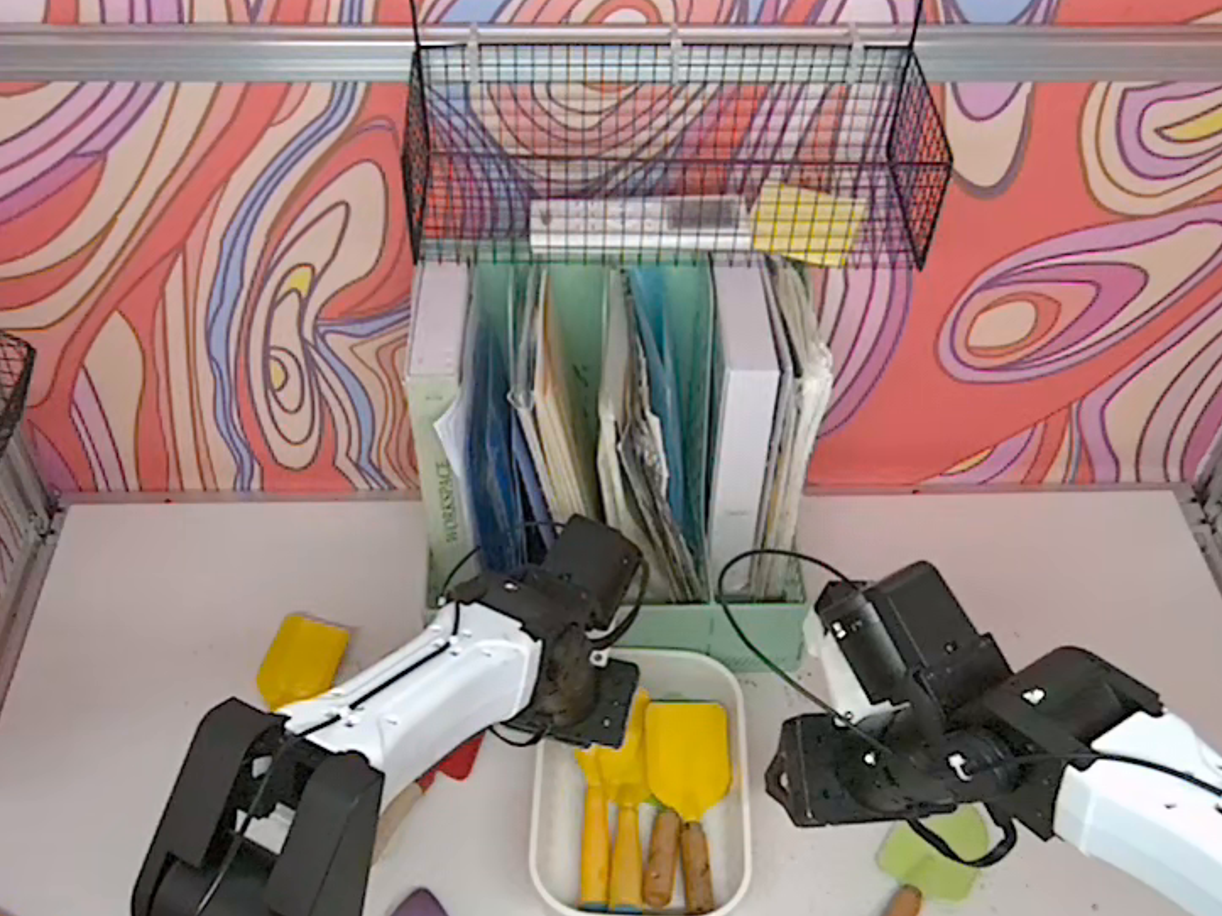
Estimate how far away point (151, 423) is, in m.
1.197
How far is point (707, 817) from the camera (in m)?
0.994
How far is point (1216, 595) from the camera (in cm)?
116.1
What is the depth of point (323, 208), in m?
1.037
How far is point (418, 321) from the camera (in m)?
0.983
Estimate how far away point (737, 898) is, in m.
0.889
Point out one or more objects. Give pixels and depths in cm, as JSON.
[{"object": "yellow sponge in basket", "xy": [795, 220], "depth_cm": 92.7}]
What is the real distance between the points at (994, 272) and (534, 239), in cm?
46.3
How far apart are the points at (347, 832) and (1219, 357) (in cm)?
98.6
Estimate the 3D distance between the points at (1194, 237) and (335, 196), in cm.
72.6
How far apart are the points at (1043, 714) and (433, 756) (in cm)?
30.6
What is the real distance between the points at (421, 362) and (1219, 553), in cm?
81.7
